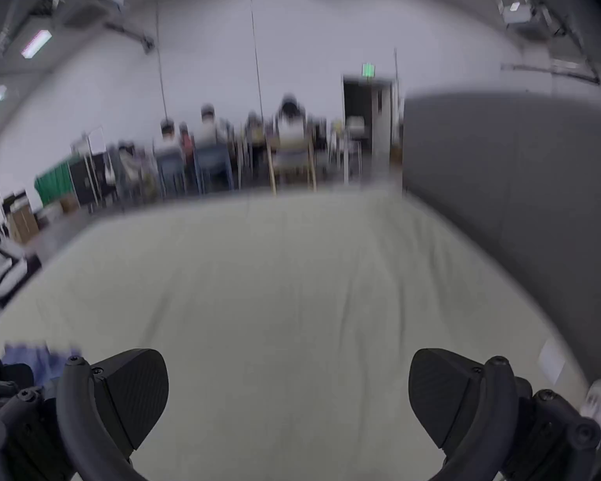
Which is closer to where the photo was taken from, the point at [378, 374] or the point at [275, 161]? point at [378, 374]
I'd like the distance from the camera to the point at [366, 258]. Measure in mm. Leave out the unit. 635
Tell me how far into the scene the point at [259, 387] sits, measured from the camera. Measure in mm. Leave out the unit. 313
distance camera the point at [153, 265]
Measure in mm. Leave out the unit. 668
State how much farther from the camera the point at [283, 161] is than the point at [169, 242]. Measure in mm. Leave out the unit. 1826
